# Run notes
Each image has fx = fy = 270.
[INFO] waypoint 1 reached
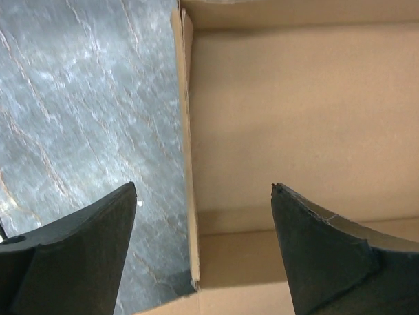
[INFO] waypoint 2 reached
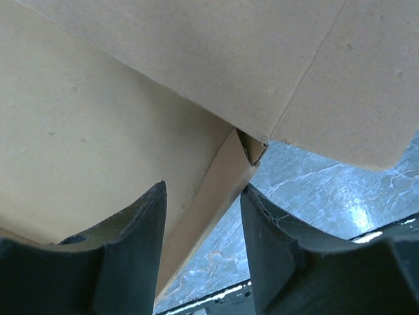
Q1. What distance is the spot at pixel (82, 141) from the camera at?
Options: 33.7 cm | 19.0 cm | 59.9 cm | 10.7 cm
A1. 19.0 cm

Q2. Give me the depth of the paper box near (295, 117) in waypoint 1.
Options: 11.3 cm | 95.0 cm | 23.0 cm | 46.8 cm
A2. 23.0 cm

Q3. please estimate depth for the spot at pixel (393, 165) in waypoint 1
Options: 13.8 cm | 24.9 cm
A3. 24.9 cm

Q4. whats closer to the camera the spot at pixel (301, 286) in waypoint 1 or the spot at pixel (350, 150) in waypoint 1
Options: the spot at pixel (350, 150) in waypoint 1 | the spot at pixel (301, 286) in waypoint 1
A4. the spot at pixel (301, 286) in waypoint 1

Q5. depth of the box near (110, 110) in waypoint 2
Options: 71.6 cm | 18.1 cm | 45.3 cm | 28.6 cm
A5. 18.1 cm

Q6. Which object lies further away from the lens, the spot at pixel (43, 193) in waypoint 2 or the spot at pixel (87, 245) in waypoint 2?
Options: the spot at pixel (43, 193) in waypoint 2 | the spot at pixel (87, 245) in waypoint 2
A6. the spot at pixel (43, 193) in waypoint 2

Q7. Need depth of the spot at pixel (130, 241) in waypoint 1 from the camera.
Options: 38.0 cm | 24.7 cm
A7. 24.7 cm

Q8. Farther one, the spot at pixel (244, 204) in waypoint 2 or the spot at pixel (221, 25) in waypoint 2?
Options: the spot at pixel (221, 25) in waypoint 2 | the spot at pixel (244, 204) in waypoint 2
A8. the spot at pixel (244, 204) in waypoint 2

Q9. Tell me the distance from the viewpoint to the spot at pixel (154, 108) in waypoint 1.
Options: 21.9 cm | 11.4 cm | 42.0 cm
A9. 21.9 cm

